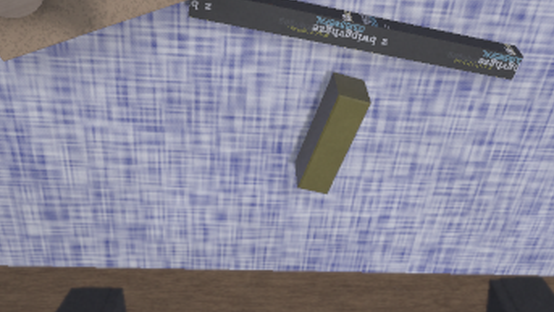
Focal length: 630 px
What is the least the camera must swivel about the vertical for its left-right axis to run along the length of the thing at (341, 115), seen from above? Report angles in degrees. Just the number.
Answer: 72
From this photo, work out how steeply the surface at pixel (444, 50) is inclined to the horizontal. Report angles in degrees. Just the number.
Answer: 1
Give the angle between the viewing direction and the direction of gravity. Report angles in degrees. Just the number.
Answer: 37
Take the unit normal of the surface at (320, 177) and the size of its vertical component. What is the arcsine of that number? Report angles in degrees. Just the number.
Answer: 90
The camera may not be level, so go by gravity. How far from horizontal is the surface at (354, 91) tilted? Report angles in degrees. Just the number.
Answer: 89
